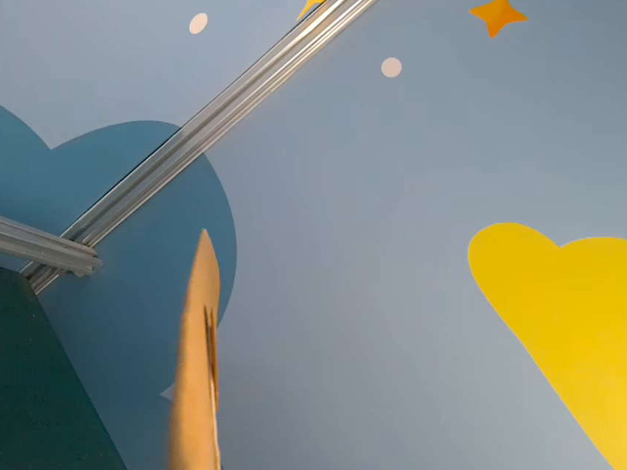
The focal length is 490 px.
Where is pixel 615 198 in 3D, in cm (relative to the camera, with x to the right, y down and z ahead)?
(32.2, -3.4, 67.1)

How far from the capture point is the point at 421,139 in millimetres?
693

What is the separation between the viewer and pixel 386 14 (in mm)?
721

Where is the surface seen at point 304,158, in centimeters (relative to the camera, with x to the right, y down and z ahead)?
(-2.0, -9.4, 69.5)

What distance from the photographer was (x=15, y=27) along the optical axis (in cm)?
38.9

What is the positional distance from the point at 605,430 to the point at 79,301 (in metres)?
0.665

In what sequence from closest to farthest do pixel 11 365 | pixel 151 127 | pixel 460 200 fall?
pixel 11 365 < pixel 151 127 < pixel 460 200

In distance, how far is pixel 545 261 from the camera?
662 mm

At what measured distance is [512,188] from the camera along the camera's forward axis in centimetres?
67.8

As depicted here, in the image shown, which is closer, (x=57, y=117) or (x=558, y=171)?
(x=57, y=117)

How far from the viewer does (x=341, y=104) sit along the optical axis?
2.314ft

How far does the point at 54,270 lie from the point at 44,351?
0.137 meters

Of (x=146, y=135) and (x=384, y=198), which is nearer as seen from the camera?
(x=146, y=135)

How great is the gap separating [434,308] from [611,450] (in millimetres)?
222

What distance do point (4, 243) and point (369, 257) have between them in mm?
456

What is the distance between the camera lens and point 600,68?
69.6 cm

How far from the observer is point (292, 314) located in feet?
2.176
